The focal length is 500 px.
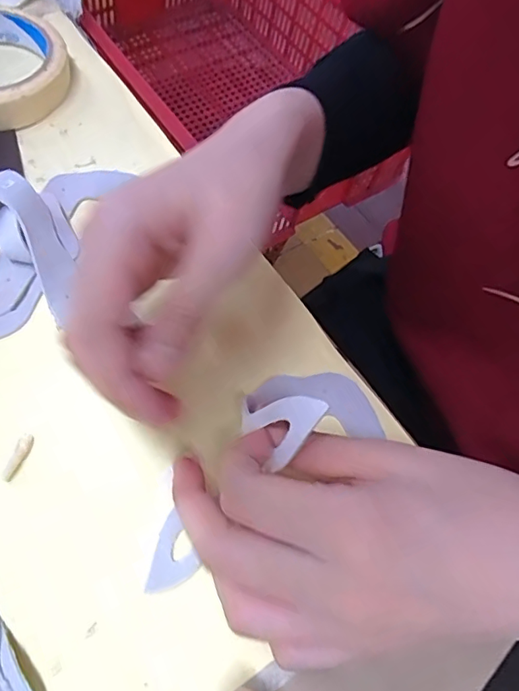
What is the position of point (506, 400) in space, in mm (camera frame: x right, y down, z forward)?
(130, 29, 286)

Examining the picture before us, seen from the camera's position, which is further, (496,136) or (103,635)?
(496,136)

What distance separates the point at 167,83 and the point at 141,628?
0.946 m

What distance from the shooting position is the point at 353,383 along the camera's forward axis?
26.9 cm

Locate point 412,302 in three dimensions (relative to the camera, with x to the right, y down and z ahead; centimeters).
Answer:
(9.4, -2.7, 32.7)

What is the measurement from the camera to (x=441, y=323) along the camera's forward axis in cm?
31.3

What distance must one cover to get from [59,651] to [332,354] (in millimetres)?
187

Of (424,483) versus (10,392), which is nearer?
(424,483)

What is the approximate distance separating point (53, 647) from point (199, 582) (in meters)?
0.063

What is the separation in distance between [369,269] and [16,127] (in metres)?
0.283

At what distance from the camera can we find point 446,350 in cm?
31.5

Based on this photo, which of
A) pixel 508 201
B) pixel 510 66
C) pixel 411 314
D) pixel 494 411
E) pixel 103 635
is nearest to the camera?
pixel 103 635

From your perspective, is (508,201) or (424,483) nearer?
(424,483)

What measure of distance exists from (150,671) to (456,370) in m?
0.226

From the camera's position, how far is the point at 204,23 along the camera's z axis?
102.4cm

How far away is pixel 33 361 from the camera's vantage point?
0.803 ft

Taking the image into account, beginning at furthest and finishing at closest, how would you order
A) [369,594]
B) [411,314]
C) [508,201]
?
[411,314] > [508,201] > [369,594]

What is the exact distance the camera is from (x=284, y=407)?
20.1cm

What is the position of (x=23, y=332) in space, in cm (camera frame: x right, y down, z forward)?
(-12.3, -0.7, 24.9)

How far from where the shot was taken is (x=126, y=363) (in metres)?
0.171

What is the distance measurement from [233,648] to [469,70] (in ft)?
0.900

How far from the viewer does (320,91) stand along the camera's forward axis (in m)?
0.329

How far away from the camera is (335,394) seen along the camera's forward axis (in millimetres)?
266
